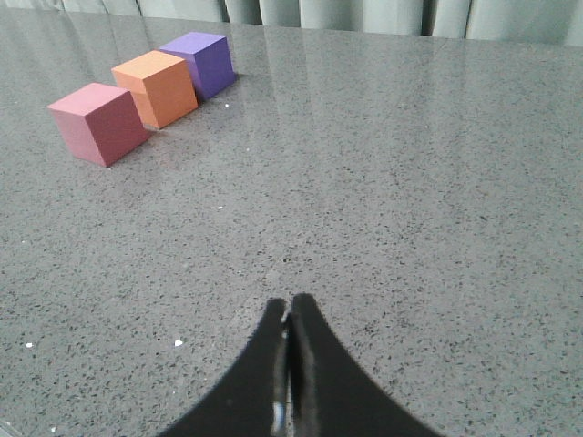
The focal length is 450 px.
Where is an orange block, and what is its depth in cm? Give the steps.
Location: (157, 76)
Endpoints: (142, 54), (175, 119)
Size in the image = √((175 − 142)² + (119 − 54)²) = 73 px
Real size ≈ 8.2 cm
Distance = focal length × real size ÷ size in the image = 450 × 8.2 ÷ 73 = 50.5 cm
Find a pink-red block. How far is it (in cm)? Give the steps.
Location: (97, 120)
Endpoints: (83, 88), (118, 158)
Size in the image = √((118 − 83)² + (158 − 88)²) = 78 px
Real size ≈ 8.2 cm
Distance = focal length × real size ÷ size in the image = 450 × 8.2 ÷ 78 = 47.3 cm
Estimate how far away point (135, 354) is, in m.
0.284
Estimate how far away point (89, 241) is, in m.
0.374
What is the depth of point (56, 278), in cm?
34.6
